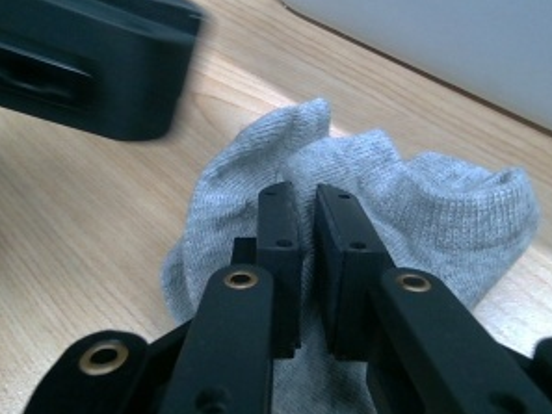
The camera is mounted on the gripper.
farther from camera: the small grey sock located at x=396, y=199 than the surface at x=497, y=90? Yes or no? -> no
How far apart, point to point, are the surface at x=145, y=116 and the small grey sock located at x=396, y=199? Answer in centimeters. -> approximately 5.9 cm
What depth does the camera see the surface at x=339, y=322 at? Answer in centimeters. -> approximately 7.6 cm
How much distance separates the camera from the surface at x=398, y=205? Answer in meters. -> approximately 0.095 m
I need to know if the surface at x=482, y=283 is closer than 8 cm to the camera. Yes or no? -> no
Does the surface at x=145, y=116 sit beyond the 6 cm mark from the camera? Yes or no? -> yes
